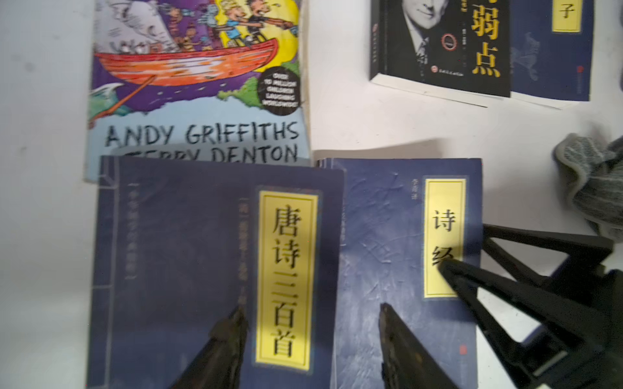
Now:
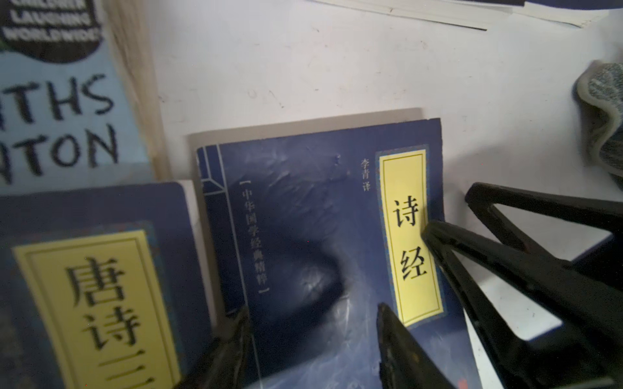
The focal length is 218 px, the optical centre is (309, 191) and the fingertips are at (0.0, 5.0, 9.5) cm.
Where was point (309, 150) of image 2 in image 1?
[380, 168]
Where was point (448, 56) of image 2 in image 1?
[460, 121]
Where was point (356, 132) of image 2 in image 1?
[411, 161]
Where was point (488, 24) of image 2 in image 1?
[489, 104]
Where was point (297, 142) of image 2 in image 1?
[374, 162]
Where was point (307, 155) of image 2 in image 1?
[378, 171]
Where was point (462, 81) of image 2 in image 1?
[469, 138]
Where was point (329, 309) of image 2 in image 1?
[379, 268]
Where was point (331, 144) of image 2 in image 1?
[393, 166]
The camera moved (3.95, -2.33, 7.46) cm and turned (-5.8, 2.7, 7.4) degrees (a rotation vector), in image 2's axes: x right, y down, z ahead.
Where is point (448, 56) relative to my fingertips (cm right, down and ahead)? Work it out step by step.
In image 1: (460, 121)
Lens distortion: small, but non-square pixels can throw off triangulation
Estimated depth ≈ 14.4 cm
Right of the camera ≈ 9.2 cm
Down from the camera ≈ -8.4 cm
Offset = (right, down, depth) - fingertips = (9.2, -8.4, 14.4) - (0.0, 5.0, 9.5) = (9.2, -13.4, 4.9) cm
Would the fingertips close on that exact spot? no
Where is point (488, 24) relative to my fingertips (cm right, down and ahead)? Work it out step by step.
In image 1: (489, 104)
Lens distortion: small, but non-square pixels can throw off triangulation
Estimated depth ≈ 14.8 cm
Right of the camera ≈ 12.2 cm
Down from the camera ≈ -10.7 cm
Offset = (right, down, depth) - fingertips = (12.2, -10.7, 14.8) - (0.0, 5.0, 9.5) = (12.2, -15.7, 5.3) cm
Would the fingertips close on that exact spot? no
